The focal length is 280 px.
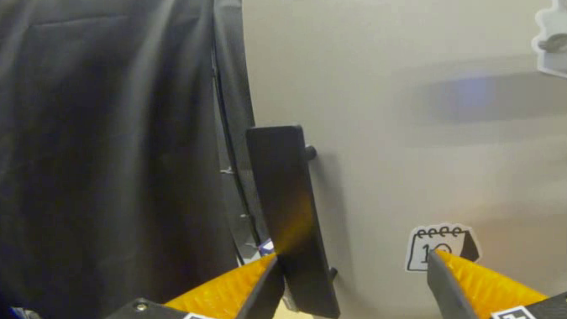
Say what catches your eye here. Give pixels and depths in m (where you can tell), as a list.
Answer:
- dark bar handle [292,220]
- calendar sticker [420,256]
- pale grey cabinet door [485,132]: 0.093 m

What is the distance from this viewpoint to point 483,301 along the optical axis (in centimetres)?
7.0

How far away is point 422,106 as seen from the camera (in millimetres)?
107

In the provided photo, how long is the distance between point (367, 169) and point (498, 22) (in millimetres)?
102

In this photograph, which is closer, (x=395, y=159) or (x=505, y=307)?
(x=505, y=307)

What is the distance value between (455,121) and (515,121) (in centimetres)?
2.8

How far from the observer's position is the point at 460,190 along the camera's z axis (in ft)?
0.346

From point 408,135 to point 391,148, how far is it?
0.034 ft

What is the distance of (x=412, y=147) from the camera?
0.372ft

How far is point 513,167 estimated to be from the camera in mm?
89

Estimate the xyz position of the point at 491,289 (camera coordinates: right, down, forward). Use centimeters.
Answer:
(7.7, 6.2, 7.4)

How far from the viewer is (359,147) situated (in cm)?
12.7

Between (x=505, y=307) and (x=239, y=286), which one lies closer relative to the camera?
(x=505, y=307)

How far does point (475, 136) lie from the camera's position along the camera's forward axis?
9.6cm

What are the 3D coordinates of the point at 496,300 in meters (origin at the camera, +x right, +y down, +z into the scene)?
(0.073, 0.064, 0.066)

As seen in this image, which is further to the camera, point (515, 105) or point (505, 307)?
point (515, 105)

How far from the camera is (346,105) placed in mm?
126

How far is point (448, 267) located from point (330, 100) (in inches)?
4.29
